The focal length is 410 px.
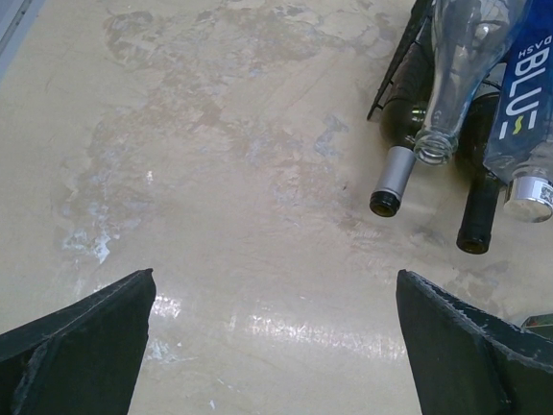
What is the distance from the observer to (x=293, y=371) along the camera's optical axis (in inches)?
14.93

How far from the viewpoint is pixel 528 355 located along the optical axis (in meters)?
0.072

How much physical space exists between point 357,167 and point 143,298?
362 millimetres

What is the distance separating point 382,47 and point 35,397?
547 mm

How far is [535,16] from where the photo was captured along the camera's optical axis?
377 mm

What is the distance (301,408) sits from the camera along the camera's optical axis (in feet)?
1.211

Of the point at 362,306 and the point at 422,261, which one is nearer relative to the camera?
the point at 362,306

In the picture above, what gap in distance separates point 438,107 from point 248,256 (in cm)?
22.1

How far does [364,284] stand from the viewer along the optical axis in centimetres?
41.7

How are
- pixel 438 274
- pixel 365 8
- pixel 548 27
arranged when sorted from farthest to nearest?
pixel 365 8, pixel 438 274, pixel 548 27

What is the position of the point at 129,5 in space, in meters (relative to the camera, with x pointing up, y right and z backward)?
(0.239, -0.174, -0.497)

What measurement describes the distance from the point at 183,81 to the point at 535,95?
1.150 ft

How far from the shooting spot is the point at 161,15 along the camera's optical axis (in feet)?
1.634

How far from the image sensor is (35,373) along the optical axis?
81 millimetres

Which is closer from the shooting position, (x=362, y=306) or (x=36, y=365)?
(x=36, y=365)

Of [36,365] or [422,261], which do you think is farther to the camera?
[422,261]

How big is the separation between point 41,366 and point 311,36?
1.679 ft

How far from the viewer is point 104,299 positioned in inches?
4.48

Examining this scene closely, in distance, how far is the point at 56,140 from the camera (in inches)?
16.72

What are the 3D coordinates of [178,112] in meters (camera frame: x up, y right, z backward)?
(0.103, -0.106, -0.455)

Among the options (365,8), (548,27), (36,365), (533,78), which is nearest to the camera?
(36,365)

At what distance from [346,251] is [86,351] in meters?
0.348

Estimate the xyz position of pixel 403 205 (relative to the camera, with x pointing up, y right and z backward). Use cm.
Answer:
(0.3, 14.3, -45.6)
